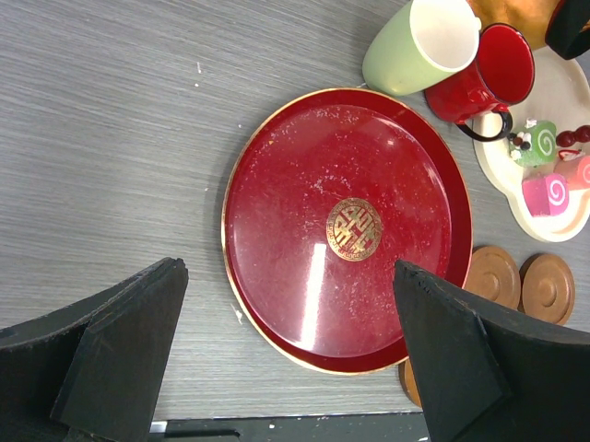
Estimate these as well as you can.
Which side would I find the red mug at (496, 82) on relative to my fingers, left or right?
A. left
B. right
B
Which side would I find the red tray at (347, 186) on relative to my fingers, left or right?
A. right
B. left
A
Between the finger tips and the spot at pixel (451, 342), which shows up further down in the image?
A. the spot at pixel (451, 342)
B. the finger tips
A
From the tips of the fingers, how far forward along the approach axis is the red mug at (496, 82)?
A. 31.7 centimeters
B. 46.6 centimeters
A
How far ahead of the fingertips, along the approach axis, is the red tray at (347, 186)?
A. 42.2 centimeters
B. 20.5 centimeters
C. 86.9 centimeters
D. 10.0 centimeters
B
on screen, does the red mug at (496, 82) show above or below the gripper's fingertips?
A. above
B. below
A
